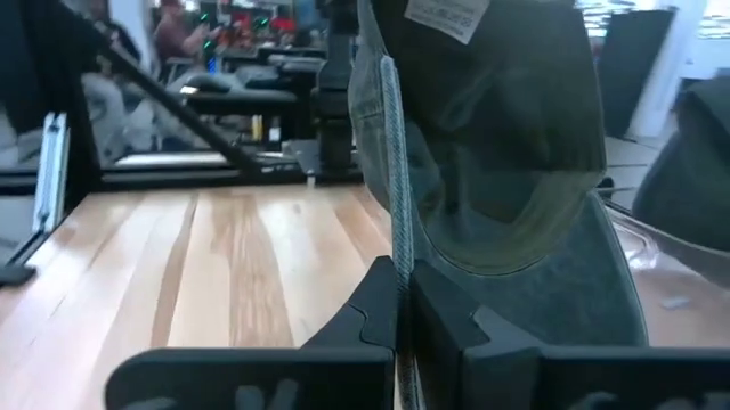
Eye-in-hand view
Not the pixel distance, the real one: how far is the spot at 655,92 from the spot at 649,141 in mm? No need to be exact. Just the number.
608

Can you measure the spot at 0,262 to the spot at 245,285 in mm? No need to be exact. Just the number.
232

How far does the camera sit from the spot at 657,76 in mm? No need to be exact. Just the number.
4459

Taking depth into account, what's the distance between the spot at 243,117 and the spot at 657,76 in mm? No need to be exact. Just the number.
5341

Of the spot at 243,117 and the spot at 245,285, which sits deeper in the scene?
spot at 243,117

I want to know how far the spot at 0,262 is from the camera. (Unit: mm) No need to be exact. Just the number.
346

